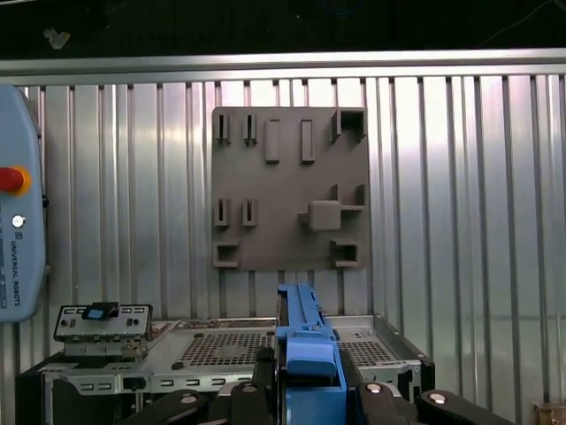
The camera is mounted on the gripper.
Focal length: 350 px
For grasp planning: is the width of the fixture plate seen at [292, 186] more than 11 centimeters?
yes

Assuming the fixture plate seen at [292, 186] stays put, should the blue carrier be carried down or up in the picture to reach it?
up

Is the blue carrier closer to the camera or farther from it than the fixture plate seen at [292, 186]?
closer

